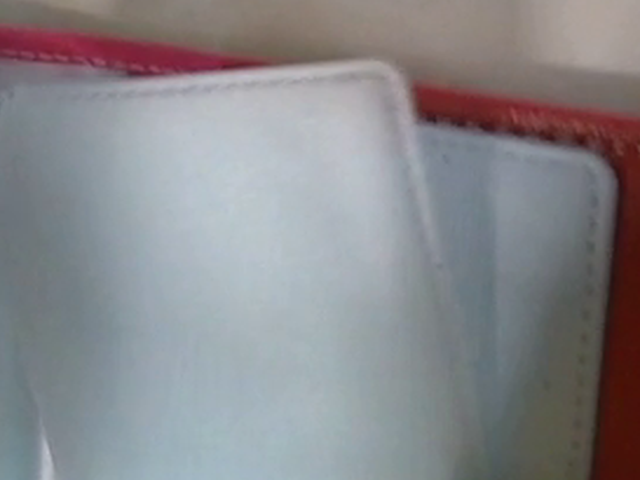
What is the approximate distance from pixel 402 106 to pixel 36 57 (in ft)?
0.188

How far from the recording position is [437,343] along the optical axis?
92 millimetres

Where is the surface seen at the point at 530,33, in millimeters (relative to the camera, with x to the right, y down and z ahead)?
(20, -19, 84)

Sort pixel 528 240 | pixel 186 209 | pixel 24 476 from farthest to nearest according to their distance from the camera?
pixel 24 476 → pixel 186 209 → pixel 528 240

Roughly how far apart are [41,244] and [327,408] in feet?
0.153

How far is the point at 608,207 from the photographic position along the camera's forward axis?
0.080 metres

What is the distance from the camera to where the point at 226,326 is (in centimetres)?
10.8

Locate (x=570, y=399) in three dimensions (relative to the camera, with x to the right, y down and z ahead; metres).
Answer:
(0.024, 0.015, 0.087)

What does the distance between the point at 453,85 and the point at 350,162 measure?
13 millimetres

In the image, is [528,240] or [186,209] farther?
[186,209]

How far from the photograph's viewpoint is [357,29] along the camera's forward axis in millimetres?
96

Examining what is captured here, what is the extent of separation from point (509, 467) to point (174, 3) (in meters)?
0.065

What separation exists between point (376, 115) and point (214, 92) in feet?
0.067

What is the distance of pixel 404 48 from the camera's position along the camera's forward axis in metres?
0.093

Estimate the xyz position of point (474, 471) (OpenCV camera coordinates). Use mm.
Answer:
(16, 24, 94)

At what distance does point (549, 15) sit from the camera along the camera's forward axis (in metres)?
0.083

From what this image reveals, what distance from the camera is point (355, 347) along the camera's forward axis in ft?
0.321

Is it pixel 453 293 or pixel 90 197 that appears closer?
pixel 453 293

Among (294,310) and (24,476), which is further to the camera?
(24,476)

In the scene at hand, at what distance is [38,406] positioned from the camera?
5.29 inches

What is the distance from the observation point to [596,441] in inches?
3.39

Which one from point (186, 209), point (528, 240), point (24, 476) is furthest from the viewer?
point (24, 476)

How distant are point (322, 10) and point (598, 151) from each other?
0.035 m
